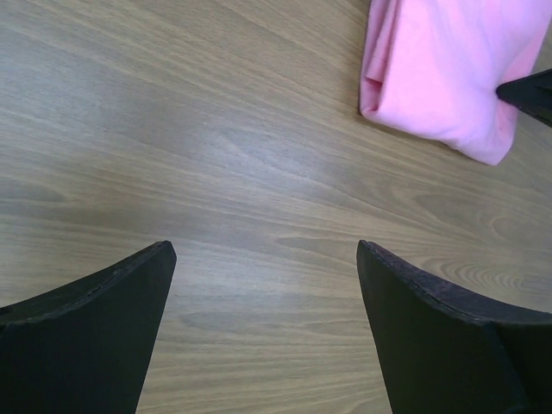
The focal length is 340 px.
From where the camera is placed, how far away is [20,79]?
0.577 ft

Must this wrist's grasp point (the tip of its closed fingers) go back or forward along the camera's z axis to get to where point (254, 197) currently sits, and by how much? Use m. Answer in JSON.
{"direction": "forward", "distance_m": 0.104}

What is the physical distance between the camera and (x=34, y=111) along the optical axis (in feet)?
0.593

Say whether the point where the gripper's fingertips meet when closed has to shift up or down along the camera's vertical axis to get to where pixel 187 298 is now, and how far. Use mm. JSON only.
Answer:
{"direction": "down", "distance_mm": 46}

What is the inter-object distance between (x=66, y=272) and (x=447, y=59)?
1.146 ft

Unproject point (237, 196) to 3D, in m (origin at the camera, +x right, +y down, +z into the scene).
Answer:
(-0.030, -0.011, 0.247)

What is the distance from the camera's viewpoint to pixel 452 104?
316 millimetres

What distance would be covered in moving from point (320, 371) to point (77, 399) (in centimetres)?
27.0

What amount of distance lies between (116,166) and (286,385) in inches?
9.02

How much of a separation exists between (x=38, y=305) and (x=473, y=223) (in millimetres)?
436

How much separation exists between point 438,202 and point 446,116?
9.5 cm

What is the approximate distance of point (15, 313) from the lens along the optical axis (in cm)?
7.3

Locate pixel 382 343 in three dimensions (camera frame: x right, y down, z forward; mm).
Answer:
(37, 47, 120)

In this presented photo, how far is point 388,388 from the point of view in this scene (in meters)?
0.115

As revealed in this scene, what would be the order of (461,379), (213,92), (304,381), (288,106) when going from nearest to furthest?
(461,379) < (213,92) < (288,106) < (304,381)

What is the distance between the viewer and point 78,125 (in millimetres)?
192

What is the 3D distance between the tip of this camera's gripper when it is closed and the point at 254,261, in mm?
115

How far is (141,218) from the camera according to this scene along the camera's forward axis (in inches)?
8.50

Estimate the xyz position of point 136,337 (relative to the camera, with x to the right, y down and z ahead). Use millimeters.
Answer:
(-48, 42, 113)

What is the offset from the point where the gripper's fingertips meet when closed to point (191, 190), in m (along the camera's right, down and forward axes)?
(-0.053, -0.031, 0.080)

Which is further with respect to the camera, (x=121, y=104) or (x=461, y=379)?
(x=121, y=104)

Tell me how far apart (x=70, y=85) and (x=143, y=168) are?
0.059 meters

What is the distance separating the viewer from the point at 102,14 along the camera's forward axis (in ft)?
0.621

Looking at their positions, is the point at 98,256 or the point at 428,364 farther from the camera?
the point at 98,256

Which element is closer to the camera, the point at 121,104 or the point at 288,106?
the point at 121,104

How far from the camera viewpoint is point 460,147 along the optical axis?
0.347m

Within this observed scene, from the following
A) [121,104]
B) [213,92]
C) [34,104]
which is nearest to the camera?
[34,104]
